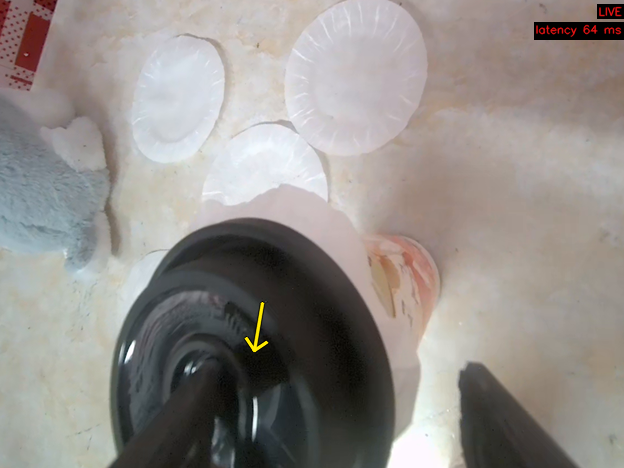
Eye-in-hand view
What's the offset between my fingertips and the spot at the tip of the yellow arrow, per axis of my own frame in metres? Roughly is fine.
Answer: left: 0.02m, up: 0.02m and forward: 0.00m
